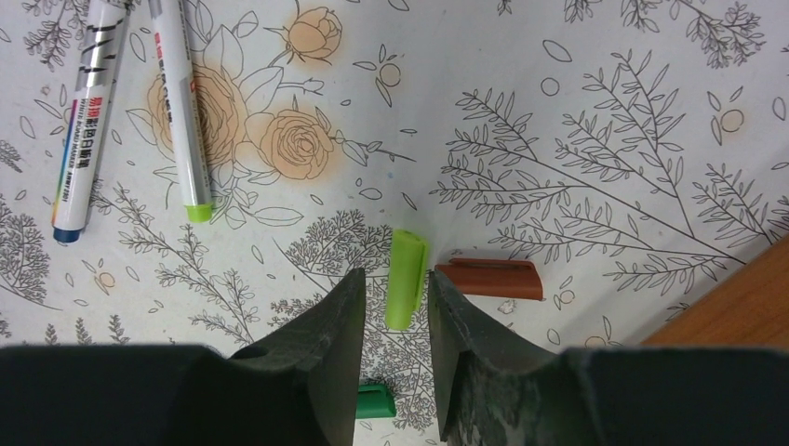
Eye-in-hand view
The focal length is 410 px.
**If you rotated this photo by 180 degrees, would the blue cap at pixel column 64, row 236 be the lower of the two, compared with the pen at pixel column 105, row 30?**
No

**If this photo were flipped top-to-bottom, on which side of centre would the blue cap at pixel column 64, row 236 be: right or left?**
Left

